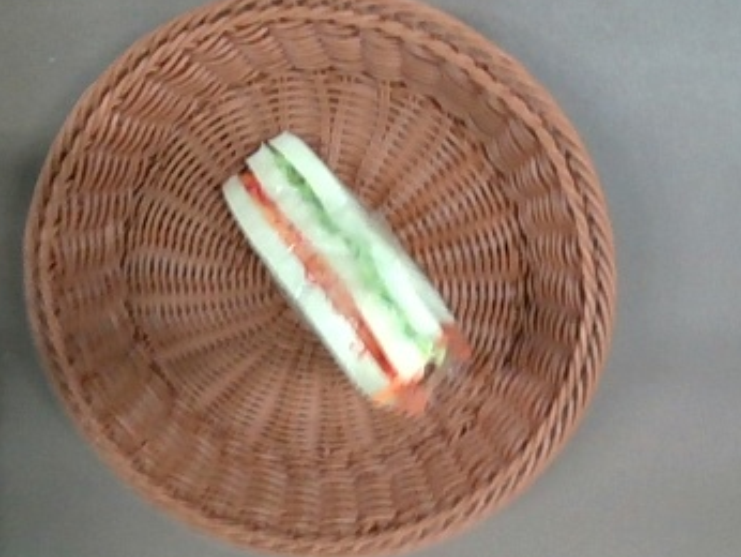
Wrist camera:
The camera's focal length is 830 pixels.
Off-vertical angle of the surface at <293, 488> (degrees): 36 deg
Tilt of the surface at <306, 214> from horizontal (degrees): 48 deg
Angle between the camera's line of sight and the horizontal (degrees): 76 deg
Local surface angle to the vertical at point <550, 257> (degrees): 24 deg
